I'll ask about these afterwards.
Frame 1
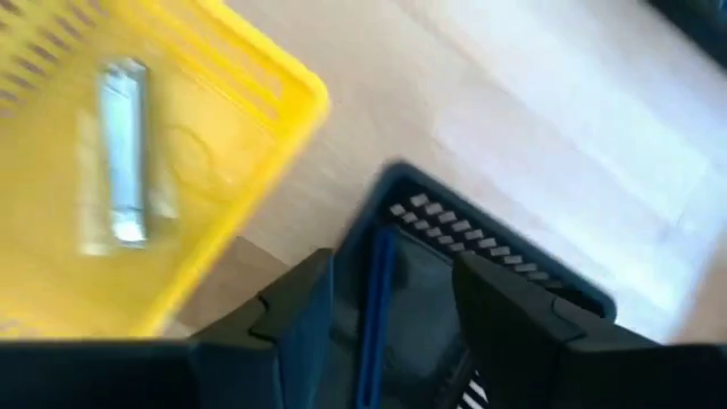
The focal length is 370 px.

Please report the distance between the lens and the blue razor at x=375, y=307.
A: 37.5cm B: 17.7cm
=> B
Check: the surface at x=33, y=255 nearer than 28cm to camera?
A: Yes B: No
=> A
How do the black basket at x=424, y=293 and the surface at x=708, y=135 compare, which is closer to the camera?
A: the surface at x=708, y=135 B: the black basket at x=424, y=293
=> B
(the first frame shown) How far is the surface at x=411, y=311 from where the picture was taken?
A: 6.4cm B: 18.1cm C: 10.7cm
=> B
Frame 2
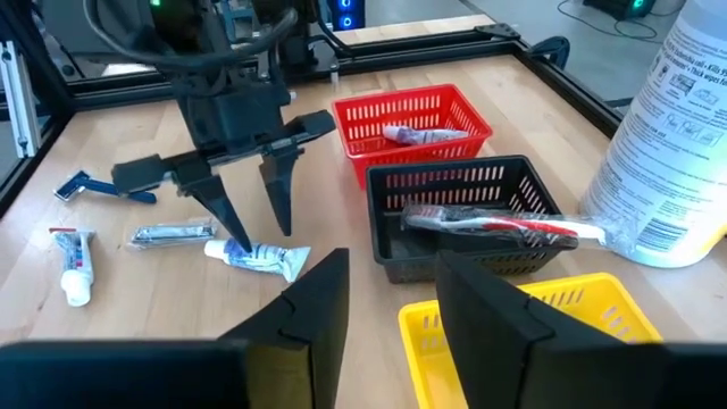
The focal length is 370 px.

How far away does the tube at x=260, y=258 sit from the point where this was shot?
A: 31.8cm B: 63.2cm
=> A
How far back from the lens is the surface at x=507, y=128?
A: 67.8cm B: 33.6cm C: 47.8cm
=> C
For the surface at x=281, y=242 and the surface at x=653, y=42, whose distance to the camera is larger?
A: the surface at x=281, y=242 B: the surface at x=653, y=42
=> B
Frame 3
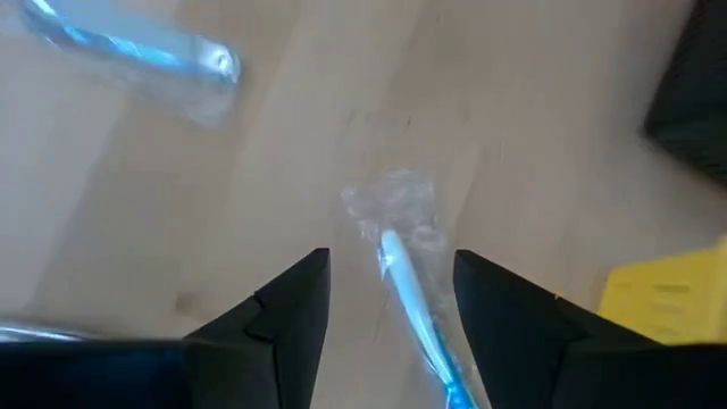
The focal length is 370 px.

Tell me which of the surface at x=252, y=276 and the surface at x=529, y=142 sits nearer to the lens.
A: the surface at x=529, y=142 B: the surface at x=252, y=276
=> B
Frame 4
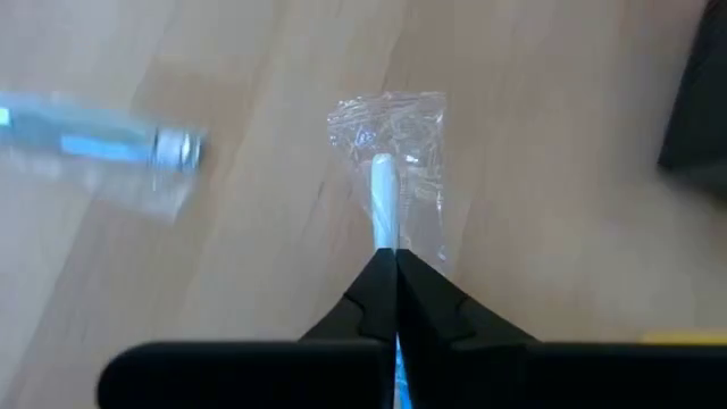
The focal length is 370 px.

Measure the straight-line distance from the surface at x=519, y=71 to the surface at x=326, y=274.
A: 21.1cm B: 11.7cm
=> B
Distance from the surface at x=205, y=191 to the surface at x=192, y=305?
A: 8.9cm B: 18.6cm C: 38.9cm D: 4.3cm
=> D
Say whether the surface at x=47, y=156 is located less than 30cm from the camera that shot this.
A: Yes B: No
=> A
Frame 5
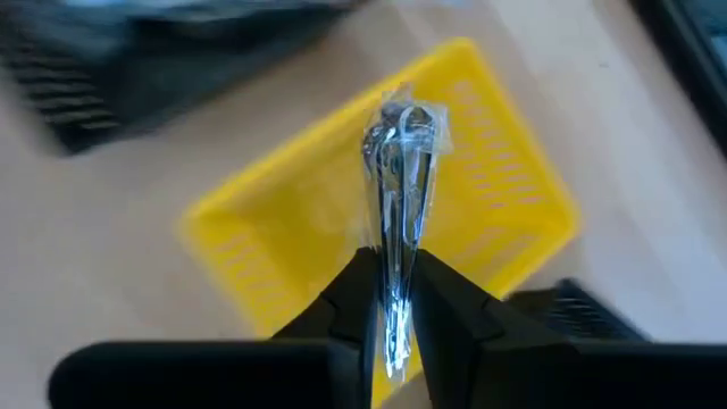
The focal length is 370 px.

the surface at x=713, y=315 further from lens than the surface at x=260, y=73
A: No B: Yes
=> B
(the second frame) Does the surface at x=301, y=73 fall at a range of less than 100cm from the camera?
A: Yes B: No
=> A
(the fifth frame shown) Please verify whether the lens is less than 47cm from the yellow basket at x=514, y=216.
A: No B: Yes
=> B
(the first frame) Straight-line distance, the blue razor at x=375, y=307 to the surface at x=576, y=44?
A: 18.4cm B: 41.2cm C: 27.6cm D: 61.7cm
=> A
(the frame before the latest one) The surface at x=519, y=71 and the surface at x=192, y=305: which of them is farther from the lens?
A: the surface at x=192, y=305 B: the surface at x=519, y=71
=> B
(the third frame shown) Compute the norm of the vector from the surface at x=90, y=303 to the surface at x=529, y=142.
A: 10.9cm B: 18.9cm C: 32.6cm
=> B
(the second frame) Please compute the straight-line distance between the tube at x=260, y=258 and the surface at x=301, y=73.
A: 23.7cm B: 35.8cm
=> B
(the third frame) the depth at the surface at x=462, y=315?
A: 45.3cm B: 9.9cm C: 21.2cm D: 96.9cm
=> B
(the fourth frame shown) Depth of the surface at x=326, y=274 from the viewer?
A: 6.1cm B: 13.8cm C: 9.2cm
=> B
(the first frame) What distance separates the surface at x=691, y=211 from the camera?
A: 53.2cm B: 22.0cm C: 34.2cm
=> B
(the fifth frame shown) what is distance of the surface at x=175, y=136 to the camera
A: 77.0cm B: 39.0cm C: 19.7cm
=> C
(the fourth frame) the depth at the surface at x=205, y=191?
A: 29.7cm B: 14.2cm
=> B
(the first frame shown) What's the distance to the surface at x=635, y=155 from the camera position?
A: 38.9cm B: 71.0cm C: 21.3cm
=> C
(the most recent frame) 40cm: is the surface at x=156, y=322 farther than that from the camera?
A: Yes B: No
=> B
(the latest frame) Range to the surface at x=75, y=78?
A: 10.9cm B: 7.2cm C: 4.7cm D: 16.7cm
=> D
